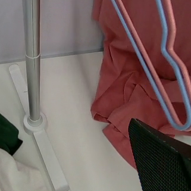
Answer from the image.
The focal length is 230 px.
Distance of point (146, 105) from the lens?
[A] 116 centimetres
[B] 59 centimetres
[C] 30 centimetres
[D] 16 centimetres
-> B
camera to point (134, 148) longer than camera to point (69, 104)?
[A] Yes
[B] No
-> B
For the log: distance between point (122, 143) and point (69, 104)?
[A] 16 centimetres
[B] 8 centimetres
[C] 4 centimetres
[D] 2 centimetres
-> A
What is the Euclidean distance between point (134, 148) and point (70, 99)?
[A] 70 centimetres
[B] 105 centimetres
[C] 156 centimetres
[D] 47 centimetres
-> D
